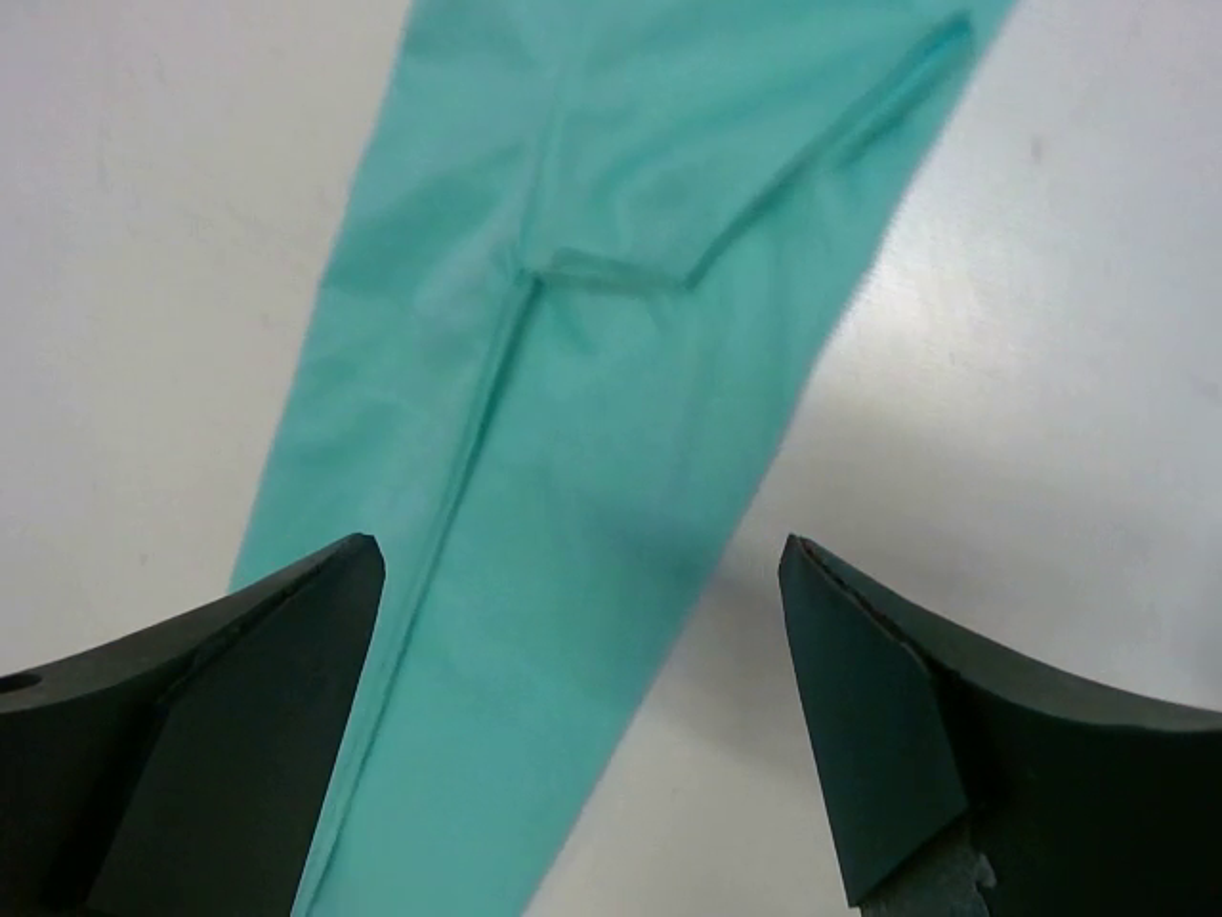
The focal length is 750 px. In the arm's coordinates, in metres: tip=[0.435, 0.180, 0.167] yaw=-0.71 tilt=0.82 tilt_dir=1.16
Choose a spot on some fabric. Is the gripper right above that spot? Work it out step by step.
Fabric: pixel (621, 205)
Going straight down, the gripper lands at: (715, 472)
Error right in the image ≈ -0.037 m
Error up in the image ≈ 0.103 m
Image right, in the arm's axes = (cos(yaw), sin(yaw)) = (cos(-0.71), sin(-0.71)) = (0.758, -0.652)
Image up, in the arm's axes = (-sin(yaw), cos(yaw)) = (0.652, 0.758)
Move = error right × image right + error up × image up = -0.037 × (0.758, -0.652) + 0.103 × (0.652, 0.758) = (0.039, 0.102) m
Goal = tip + move = (0.435, 0.180) + (0.039, 0.102) = (0.474, 0.282) m
Length of the move = √(0.039² + 0.102²) = 0.109 m
Lined up (within 0.02 m)? 0.109 ≥ 0.02, so no
